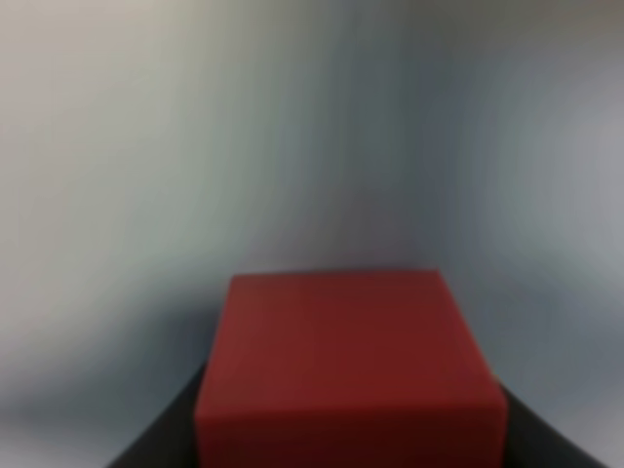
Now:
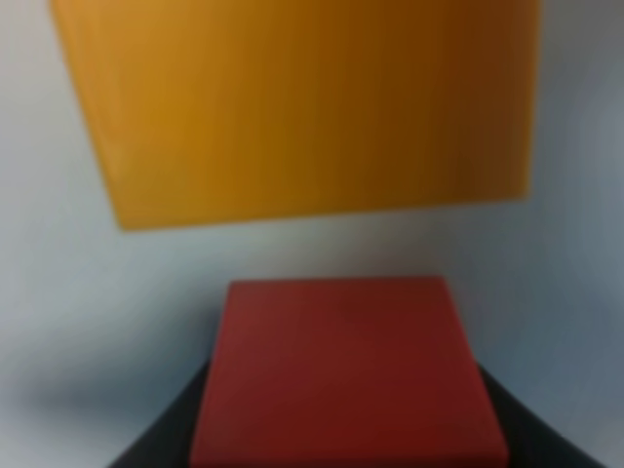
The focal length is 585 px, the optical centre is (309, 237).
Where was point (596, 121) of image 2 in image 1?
out of view
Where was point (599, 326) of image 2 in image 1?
out of view
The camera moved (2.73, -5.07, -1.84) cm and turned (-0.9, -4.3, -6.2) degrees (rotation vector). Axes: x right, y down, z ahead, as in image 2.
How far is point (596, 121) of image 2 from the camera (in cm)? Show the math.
Same point in image 1: out of view, so can't triangulate
Depth by eye ≈ 10.4 cm
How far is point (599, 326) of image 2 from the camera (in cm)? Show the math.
Same point in image 1: out of view, so can't triangulate
Depth by eye ≈ 12.4 cm
